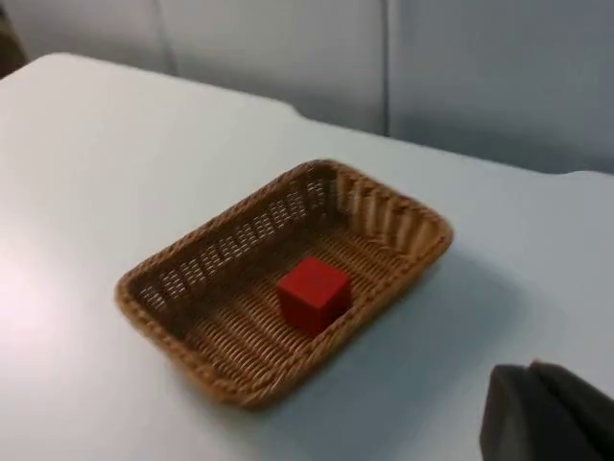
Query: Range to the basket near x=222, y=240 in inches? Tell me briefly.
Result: Estimated at 23.7 inches.
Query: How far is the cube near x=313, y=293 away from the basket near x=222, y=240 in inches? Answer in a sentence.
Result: My estimate is 5.3 inches.
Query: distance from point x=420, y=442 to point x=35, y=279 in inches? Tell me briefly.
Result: ~17.2 inches
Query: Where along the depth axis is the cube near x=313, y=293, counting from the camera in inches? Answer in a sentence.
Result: That's 20.4 inches.
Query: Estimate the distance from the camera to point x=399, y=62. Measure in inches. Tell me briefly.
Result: Roughly 30.9 inches from the viewpoint.
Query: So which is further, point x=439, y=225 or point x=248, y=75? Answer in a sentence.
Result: That would be point x=248, y=75.
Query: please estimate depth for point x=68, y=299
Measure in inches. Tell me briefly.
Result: 24.1 inches.
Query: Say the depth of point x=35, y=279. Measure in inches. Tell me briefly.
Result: Depth: 25.1 inches.
